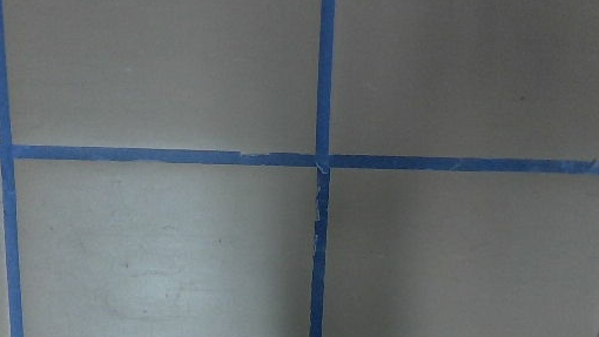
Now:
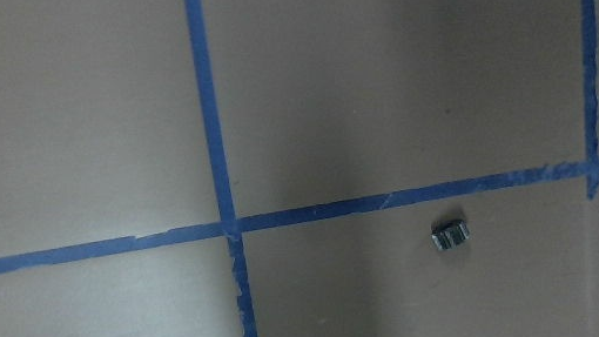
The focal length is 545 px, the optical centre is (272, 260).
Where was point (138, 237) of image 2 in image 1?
[243, 154]
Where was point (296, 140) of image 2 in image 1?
[393, 97]
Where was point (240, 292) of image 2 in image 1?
[318, 218]
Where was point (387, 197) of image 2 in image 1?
[458, 161]
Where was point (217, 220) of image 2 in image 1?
[313, 152]
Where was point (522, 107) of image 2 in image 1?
[584, 107]
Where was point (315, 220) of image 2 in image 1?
[394, 168]
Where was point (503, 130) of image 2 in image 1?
[564, 124]
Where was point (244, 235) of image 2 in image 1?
[333, 170]
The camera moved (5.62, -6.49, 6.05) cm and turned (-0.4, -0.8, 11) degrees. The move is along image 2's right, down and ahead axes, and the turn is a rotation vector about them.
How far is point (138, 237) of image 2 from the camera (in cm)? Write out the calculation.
Same point in image 1: (243, 154)
Lens distortion: small
Corrected for the turn = (243, 154) rotated by (0.4, 0.8, -11) degrees = (230, 157)
Parallax in x = 230 - 138 = 92 px
Pixels from centre = 230 - 272 = -42 px
Depth = (focal length * move right - pixels from centre * move ahead) / parallax = (545 * 5.62 - (-42) * 6.05) / 92 = (3062.9 - (-254.1)) / 92 = 3317 / 92 = 36.1 cm
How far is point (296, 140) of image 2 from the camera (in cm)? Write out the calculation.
Same point in image 1: (393, 97)
Lens distortion: small
Corrected for the turn = (393, 97) rotated by (0.4, 0.8, -11) degrees = (367, 71)
Parallax in x = 367 - 296 = 71 px
Pixels from centre = 367 - 272 = 95 px
Depth = (focal length * move right - pixels from centre * move ahead) / parallax = (545 * 5.62 - 95 * 6.05) / 71 = (3062.9 - 574.75) / 71 = 2488.15 / 71 = 35.0 cm
